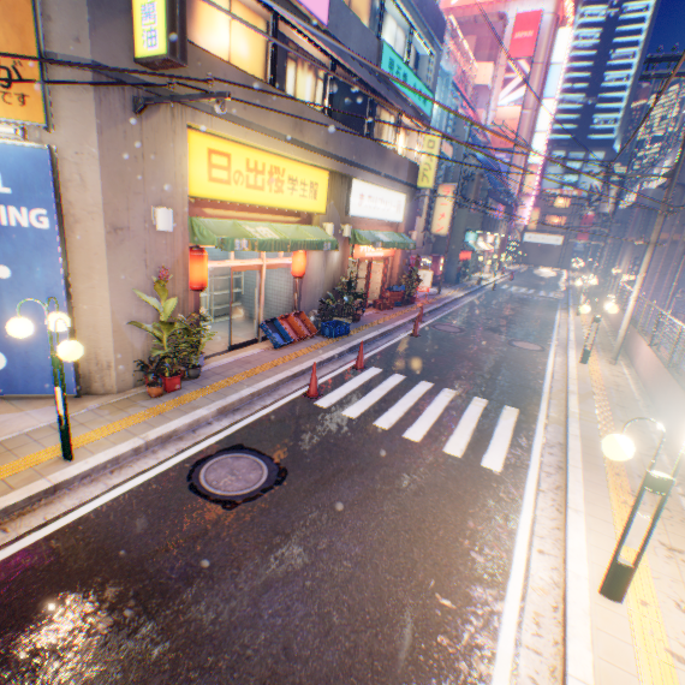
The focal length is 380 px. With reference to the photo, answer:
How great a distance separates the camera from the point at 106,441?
6.26 m

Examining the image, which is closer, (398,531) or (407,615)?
(407,615)

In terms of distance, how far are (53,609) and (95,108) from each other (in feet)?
23.1

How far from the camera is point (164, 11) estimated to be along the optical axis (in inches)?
239

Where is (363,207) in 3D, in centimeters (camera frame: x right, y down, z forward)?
(83, -532, 1515)

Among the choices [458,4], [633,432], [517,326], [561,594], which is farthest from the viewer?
[458,4]

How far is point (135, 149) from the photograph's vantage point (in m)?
6.96

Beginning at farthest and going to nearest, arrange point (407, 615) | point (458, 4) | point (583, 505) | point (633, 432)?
1. point (458, 4)
2. point (633, 432)
3. point (583, 505)
4. point (407, 615)

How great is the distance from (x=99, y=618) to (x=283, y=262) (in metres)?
9.64

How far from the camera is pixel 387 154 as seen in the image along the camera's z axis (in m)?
15.6

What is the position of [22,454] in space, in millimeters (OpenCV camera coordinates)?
(-4793, 1683, 5730)

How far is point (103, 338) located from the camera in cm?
740

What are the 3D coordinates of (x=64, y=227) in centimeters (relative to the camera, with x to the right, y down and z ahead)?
(-473, -195, 651)

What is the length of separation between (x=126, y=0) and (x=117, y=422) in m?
7.07

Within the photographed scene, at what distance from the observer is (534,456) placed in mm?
7643

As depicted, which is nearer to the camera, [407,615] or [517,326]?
[407,615]

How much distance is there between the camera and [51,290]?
22.0 feet

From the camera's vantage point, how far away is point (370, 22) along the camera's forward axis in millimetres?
13484

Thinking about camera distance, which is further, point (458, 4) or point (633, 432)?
point (458, 4)

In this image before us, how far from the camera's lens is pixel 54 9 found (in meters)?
5.77

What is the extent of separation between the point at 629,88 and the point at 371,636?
360ft

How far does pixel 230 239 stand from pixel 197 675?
7.37 m

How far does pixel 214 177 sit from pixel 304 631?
8641 mm
